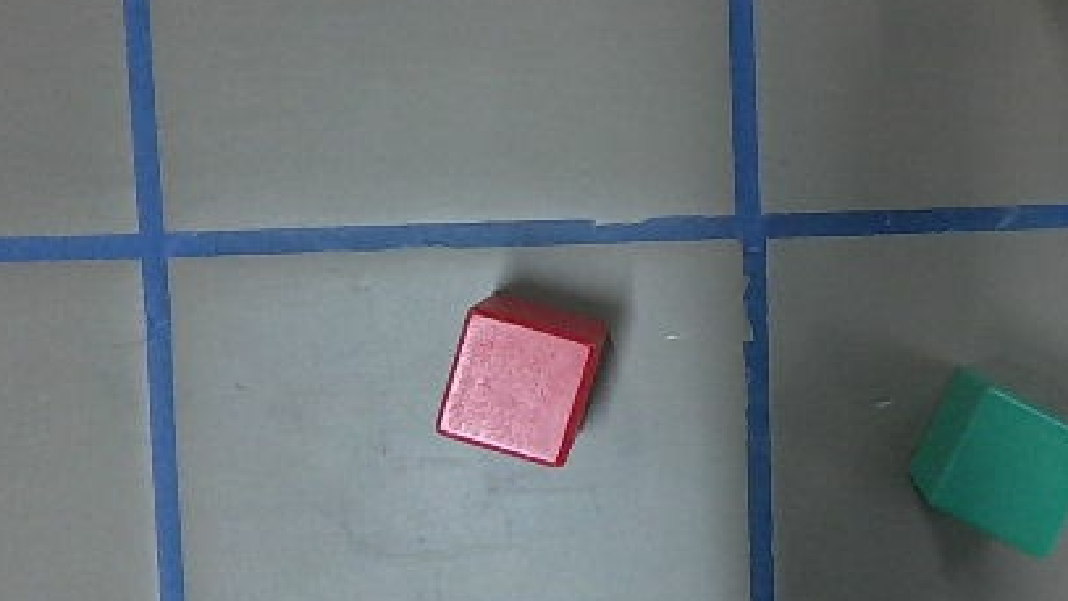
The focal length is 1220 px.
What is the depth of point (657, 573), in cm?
49.7
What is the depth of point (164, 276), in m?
0.485
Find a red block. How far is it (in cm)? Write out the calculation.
Position in the image: (523, 373)
Opposite edges: (502, 449), (542, 308)
Apparent span = sqrt((542 - 502)^2 + (449 - 308)^2) = 147 px
Physical span ≈ 5.5 cm
Depth = focal length * physical span / apparent span = 1220 * 5.5 / 147 = 45.6 cm
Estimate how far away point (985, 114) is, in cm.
48.7
